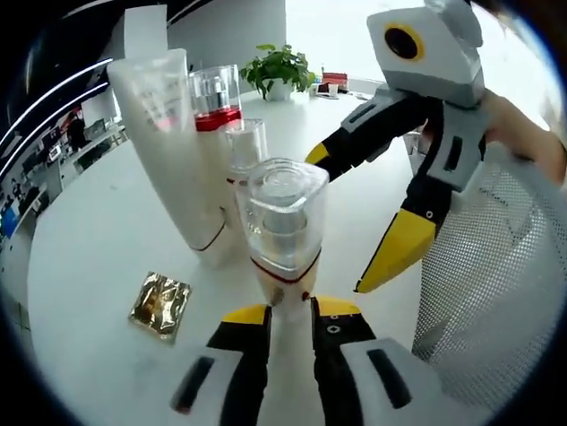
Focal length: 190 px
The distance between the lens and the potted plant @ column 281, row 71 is 71.8 centimetres.
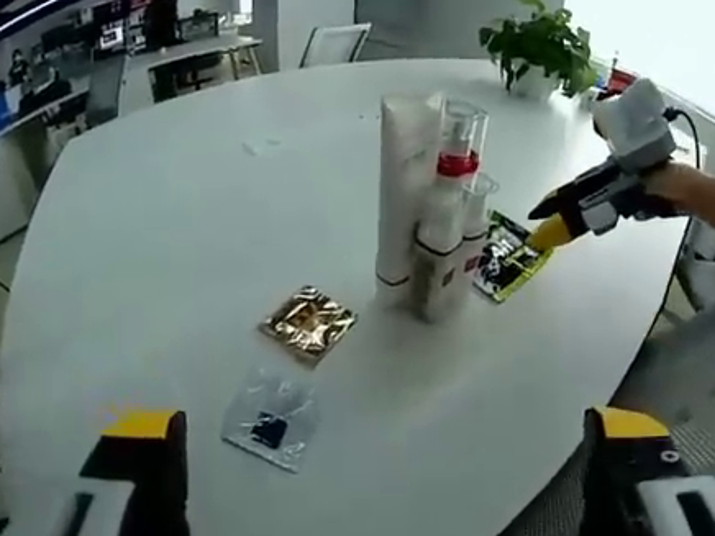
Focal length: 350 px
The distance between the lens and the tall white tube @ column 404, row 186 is 21.9 centimetres.
